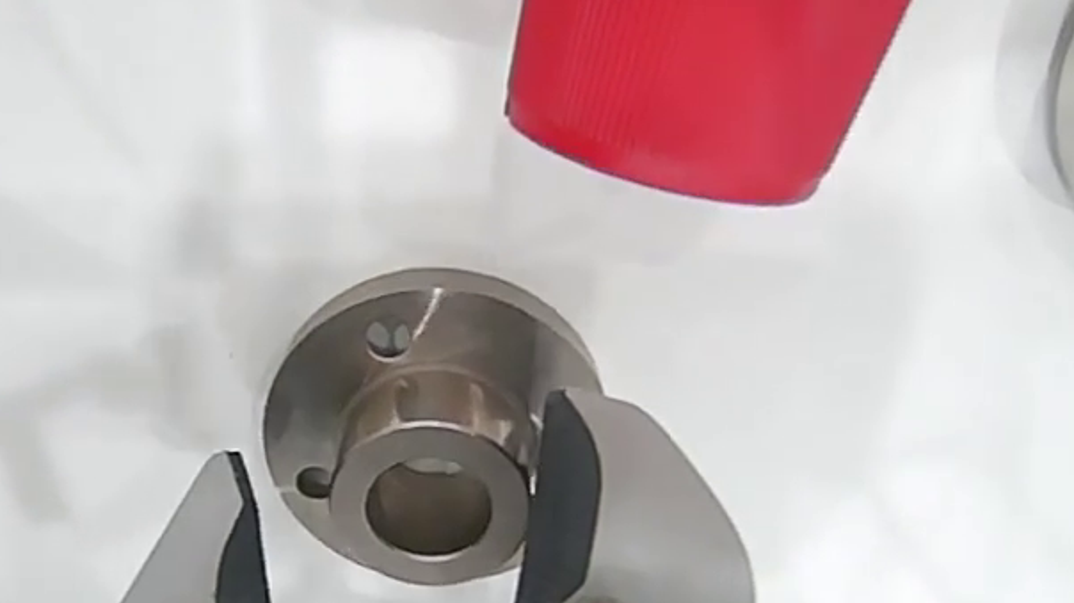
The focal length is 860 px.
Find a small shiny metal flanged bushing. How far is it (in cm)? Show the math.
Location: (408, 397)
Edges: (354, 559), (484, 278)
Size in the image = sqrt((484 - 354)^2 + (559 - 278)^2) = 310 px
True size: about 4.7 cm
Depth = focal length * true size / size in the image = 860 * 4.7 / 310 = 13.0 cm
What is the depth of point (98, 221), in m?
0.135
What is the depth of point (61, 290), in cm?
14.3
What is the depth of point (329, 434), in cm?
13.2
